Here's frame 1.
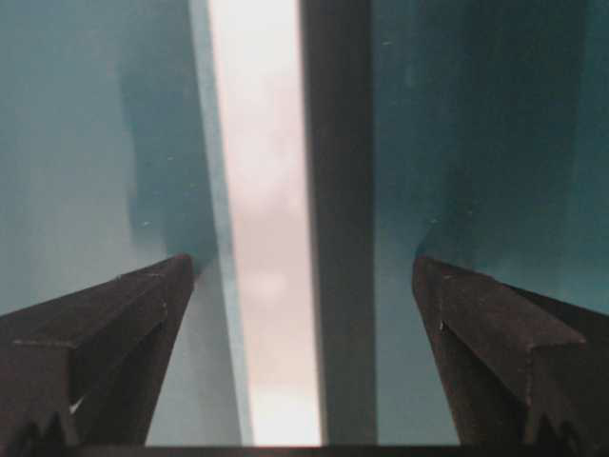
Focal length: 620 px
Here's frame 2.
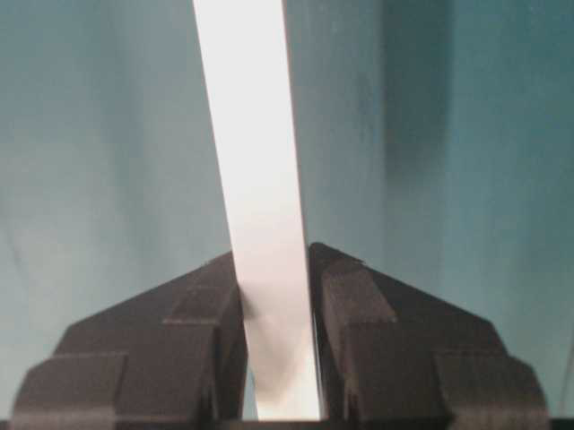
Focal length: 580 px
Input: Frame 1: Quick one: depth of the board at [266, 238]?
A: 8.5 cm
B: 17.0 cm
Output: B
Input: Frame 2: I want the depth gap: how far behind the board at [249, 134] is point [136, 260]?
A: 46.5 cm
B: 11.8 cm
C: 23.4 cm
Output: C
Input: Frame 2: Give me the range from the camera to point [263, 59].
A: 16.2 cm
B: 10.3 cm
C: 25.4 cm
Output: B
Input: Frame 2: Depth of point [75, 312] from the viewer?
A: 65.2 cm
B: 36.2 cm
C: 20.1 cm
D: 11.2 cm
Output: B
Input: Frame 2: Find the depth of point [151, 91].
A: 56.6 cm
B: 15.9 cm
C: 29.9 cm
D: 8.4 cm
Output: C
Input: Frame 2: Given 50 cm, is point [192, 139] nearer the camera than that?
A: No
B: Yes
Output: B
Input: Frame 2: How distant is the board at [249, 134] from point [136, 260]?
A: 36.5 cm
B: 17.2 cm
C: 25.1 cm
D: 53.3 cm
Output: C
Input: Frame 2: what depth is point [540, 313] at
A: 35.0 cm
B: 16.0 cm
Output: A
